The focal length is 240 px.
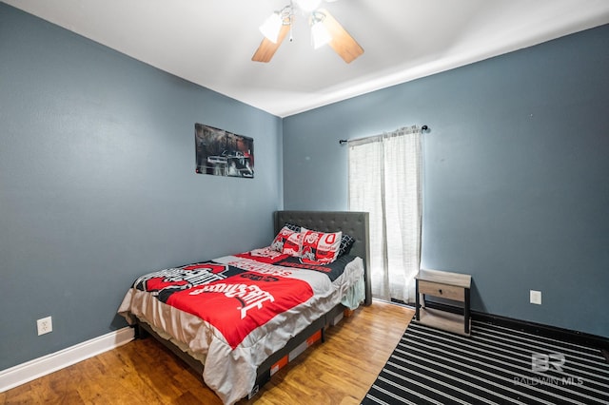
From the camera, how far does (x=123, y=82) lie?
223 centimetres

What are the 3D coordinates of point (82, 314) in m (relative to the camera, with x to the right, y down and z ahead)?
(-1.86, 0.94, 2.00)

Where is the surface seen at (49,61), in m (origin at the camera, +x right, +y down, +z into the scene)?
(-2.00, -1.10, 1.86)

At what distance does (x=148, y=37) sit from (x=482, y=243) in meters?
3.67

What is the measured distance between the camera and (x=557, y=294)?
212 cm

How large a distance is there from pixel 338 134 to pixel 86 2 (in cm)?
266

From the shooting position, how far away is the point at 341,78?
274 cm

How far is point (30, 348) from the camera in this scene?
69.7 inches

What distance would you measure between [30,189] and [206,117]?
5.57 feet

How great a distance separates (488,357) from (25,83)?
13.5 ft

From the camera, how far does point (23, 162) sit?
68.8 inches

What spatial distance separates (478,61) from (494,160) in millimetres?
1035

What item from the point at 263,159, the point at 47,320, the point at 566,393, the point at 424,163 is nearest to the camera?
the point at 566,393

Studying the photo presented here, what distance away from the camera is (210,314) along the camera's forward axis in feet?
4.83

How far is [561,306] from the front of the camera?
211cm

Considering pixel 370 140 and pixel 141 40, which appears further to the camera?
pixel 370 140

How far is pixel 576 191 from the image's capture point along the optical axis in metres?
2.06

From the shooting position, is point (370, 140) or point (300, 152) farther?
point (300, 152)

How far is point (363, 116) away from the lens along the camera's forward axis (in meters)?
3.14

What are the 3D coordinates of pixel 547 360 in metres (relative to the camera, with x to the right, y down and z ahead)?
(1.88, 1.23, 1.84)

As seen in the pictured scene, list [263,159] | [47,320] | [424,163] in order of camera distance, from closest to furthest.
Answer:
[47,320]
[424,163]
[263,159]

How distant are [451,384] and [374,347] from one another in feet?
1.98
